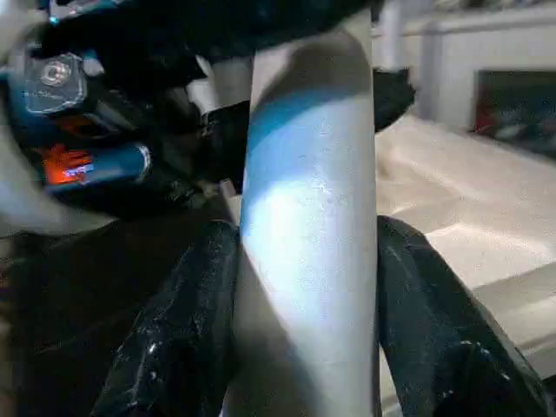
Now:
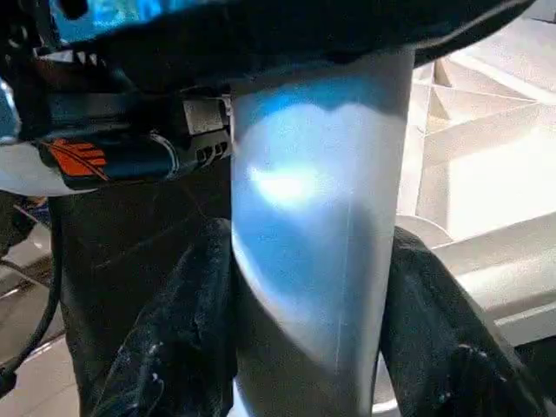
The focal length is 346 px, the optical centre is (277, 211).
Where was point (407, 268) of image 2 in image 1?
on the gripper
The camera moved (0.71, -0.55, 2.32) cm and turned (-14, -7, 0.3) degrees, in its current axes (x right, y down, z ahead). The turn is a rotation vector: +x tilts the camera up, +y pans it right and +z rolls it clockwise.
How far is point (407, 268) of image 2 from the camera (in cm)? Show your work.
In image 1: it moves with the camera, so can't triangulate
Depth: about 7.9 cm
